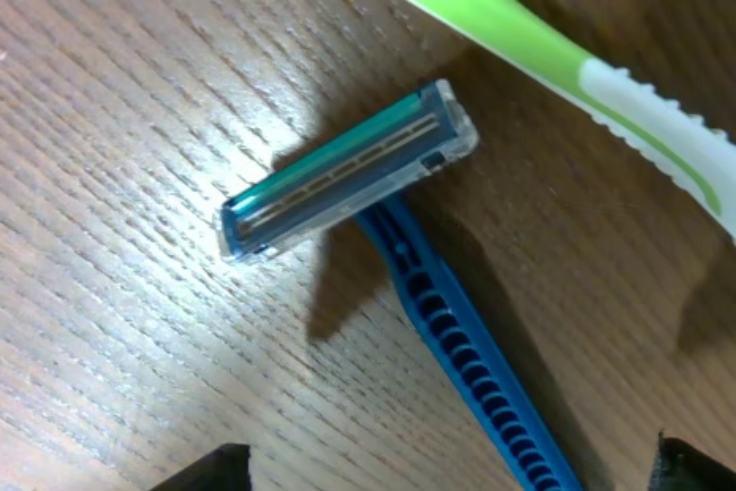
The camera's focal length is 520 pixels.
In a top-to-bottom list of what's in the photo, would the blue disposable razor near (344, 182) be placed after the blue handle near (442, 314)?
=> No.
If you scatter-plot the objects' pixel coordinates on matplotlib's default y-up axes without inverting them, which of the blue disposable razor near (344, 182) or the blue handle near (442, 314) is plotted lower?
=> The blue disposable razor.
